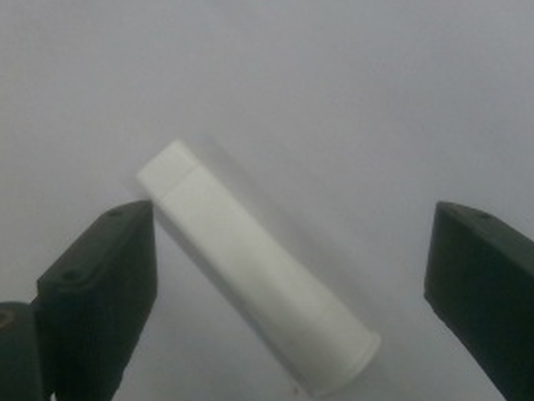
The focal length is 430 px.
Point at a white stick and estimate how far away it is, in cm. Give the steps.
Location: (260, 280)
Opposite edges: (146, 168), (355, 375)
Apparent span = sqrt((355 - 146)^2 + (375 - 168)^2) = 294 px
Physical span: about 8.8 cm
Distance from the camera = focal length * physical span / apparent span = 430 * 8.8 / 294 = 12.9 cm
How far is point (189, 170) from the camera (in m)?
0.134
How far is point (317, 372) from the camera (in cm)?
12.3
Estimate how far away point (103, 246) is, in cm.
7.7
